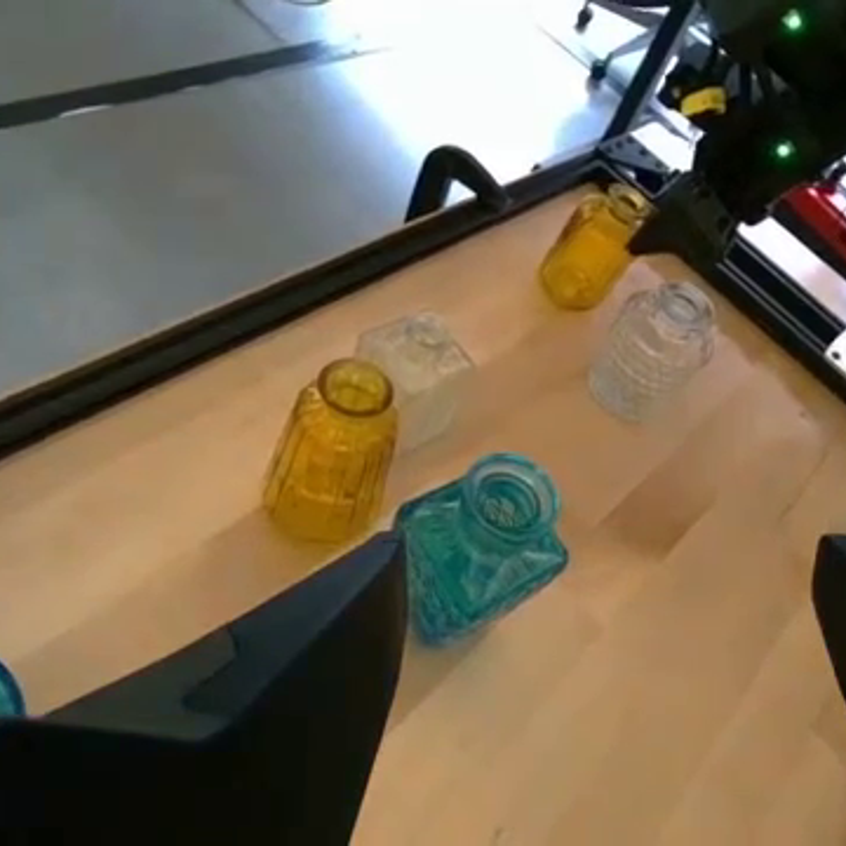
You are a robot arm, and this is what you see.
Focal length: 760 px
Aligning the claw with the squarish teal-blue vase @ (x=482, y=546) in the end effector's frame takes 3.8 cm left and 11.7 cm down.
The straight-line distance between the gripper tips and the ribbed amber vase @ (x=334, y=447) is 29.2 cm.
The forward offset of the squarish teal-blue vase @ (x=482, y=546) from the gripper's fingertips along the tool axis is 21.9 cm.
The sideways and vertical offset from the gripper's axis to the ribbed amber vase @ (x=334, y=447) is 11.3 cm left and 8.2 cm down.
